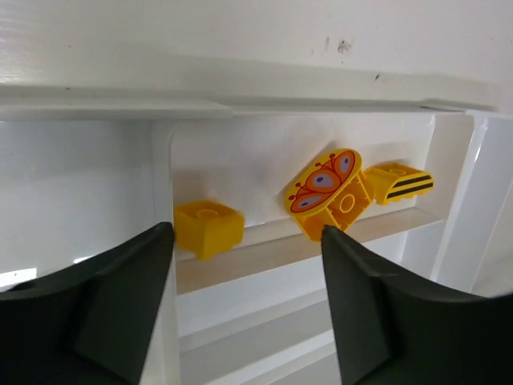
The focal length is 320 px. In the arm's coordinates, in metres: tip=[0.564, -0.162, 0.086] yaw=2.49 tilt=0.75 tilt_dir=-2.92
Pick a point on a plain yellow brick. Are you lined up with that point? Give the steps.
Plain yellow brick: at (207, 227)
Spot straight below the gripper: (199, 194)
Offset right in the picture ≈ -0.008 m (measured parallel to the ground, though from here the point appears right of the landing spot)
Offset up in the picture ≈ -0.008 m
Picture right, in the arm's axes = (cos(yaw), sin(yaw)) = (cos(2.49), sin(2.49)) = (-0.795, 0.606)
Picture up, in the arm's axes = (-sin(yaw), cos(yaw)) = (-0.606, -0.795)
Move = offset right × picture right + offset up × picture up = -0.008 × (-0.795, 0.606) + (-0.008) × (-0.606, -0.795) = (0.011, 0.002) m
Goal = tip + move = (0.564, -0.162) + (0.011, 0.002) = (0.575, -0.160) m
Distance to move = √(0.011² + 0.002²) = 0.011 m
Lined up (within 0.02 m)? 0.011 < 0.02, so yes
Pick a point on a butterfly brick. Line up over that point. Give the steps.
Butterfly brick: at (325, 183)
Spot straight below the gripper: (199, 194)
Offset right in the picture ≈ 0.079 m
Offset up in the picture ≈ 0.004 m
Picture right, in the arm's axes = (cos(yaw), sin(yaw)) = (cos(2.49), sin(2.49)) = (-0.795, 0.606)
Picture up, in the arm's axes = (-sin(yaw), cos(yaw)) = (-0.606, -0.795)
Move = offset right × picture right + offset up × picture up = 0.079 × (-0.795, 0.606) + 0.004 × (-0.606, -0.795) = (-0.065, 0.045) m
Goal = tip + move = (0.564, -0.162) + (-0.065, 0.045) = (0.499, -0.117) m
Distance to move = √((-0.065)² + 0.045²) = 0.079 m
Lined up to begin with (within 0.02 m)? 0.079 ≥ 0.02, so no
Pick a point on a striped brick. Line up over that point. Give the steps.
Striped brick: at (401, 181)
Spot straight below the gripper: (199, 194)
Offset right in the picture ≈ 0.153 m
Offset up in the picture ≈ -0.004 m
Picture right, in the arm's axes = (cos(yaw), sin(yaw)) = (cos(2.49), sin(2.49)) = (-0.795, 0.606)
Picture up, in the arm's axes = (-sin(yaw), cos(yaw)) = (-0.606, -0.795)
Move = offset right × picture right + offset up × picture up = 0.153 × (-0.795, 0.606) + (-0.004) × (-0.606, -0.795) = (-0.119, 0.096) m
Goal = tip + move = (0.564, -0.162) + (-0.119, 0.096) = (0.445, -0.066) m
Distance to move = √((-0.119)² + 0.096²) = 0.153 m
Lined up to begin with (within 0.02 m)? 0.153 ≥ 0.02, so no
